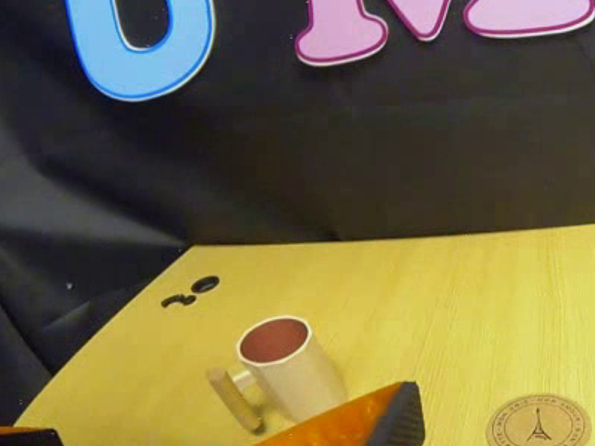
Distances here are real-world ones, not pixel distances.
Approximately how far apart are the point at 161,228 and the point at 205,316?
26.0 cm

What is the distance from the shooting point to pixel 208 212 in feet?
2.619

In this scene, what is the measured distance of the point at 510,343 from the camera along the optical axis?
16.99 inches

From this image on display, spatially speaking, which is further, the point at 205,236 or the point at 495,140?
the point at 205,236

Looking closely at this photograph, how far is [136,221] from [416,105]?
0.577 metres

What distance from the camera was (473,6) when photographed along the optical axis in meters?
0.451

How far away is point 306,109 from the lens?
1.996 feet

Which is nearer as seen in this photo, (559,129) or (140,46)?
(559,129)

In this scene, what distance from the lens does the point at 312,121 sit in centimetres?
61.7

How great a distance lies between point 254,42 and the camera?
1.887 ft

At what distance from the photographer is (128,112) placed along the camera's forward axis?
72.2cm

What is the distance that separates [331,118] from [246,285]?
29.9 cm

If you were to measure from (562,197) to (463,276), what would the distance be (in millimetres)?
180

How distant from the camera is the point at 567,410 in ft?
1.080

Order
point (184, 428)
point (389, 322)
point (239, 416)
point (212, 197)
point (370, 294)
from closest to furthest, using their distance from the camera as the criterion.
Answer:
point (239, 416), point (184, 428), point (389, 322), point (370, 294), point (212, 197)

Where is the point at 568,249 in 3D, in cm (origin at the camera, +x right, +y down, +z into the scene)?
(33.8, 4.4, 53.6)

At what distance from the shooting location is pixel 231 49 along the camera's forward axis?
59.3cm

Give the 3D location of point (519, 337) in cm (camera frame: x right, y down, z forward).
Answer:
(21.3, 13.6, 43.4)

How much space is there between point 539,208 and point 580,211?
2.30 inches

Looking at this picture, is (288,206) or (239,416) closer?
(239,416)

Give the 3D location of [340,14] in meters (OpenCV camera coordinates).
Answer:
(0.032, -0.268, 0.511)

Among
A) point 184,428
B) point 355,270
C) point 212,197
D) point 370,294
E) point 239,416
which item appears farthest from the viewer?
point 212,197

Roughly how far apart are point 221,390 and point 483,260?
0.382 m
